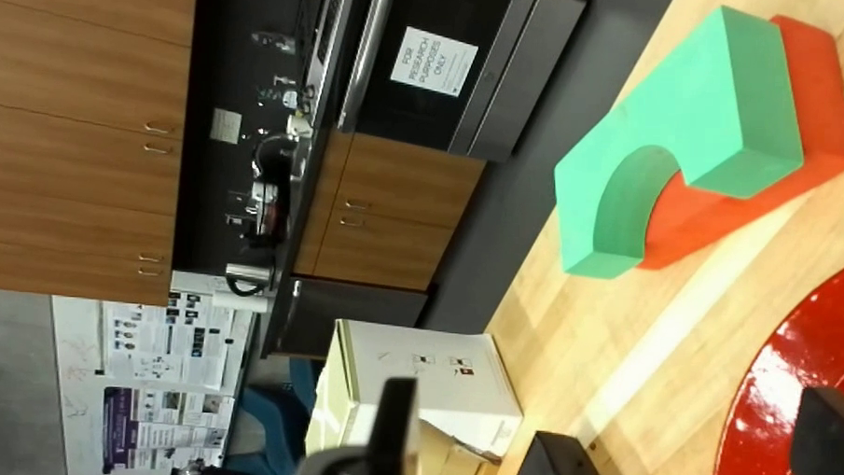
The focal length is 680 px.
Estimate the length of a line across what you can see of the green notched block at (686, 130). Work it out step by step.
Actual span ≈ 15.2 cm
Edges: (557, 208), (787, 71)
Apparent span = √((787 − 557)² + (208 − 71)²) = 268 px
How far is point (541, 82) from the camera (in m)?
2.800
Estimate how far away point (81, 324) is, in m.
4.198
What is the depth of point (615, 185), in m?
0.385
